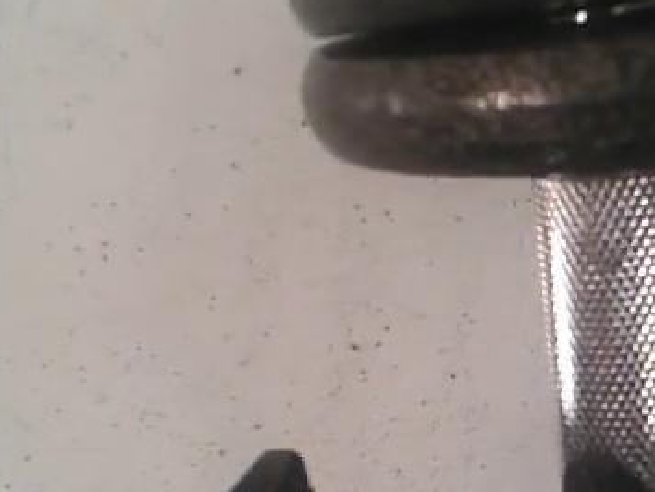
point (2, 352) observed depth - 17 cm
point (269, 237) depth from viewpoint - 18 cm
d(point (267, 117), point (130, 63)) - 3 cm
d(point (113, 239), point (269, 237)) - 3 cm
